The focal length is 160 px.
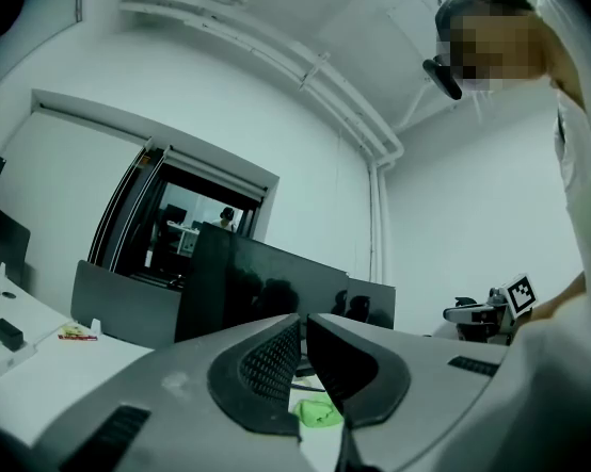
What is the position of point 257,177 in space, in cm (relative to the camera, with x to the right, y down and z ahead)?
(-25.6, -39.5, 103.5)

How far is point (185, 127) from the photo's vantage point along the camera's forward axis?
2.329ft

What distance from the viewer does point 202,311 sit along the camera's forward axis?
31.1cm

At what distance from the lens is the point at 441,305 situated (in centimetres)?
109.4

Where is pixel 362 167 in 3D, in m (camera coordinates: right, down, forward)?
(0.798, -0.824, 1.764)

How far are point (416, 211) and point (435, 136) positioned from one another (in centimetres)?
108.9

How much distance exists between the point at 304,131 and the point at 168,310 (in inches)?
61.46

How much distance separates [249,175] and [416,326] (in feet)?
6.431

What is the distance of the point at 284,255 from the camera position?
48.2cm

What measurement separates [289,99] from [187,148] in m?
1.102

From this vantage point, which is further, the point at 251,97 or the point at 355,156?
the point at 355,156

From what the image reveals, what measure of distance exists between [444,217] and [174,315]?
2.157m

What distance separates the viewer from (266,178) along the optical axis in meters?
1.037

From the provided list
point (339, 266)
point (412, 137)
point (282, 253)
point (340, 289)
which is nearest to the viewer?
point (282, 253)

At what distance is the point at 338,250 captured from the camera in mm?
1228

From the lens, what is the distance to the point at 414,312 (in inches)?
49.85

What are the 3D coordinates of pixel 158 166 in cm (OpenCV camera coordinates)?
(-82.8, -41.6, 76.0)

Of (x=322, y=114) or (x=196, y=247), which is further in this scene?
(x=322, y=114)

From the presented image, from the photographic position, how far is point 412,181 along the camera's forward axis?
5.351 feet

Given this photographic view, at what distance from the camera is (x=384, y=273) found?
143.1 cm

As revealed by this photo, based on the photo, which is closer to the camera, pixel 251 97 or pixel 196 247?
pixel 196 247

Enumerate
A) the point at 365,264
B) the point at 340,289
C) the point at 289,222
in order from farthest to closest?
1. the point at 365,264
2. the point at 289,222
3. the point at 340,289

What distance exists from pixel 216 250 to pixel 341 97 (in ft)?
7.134
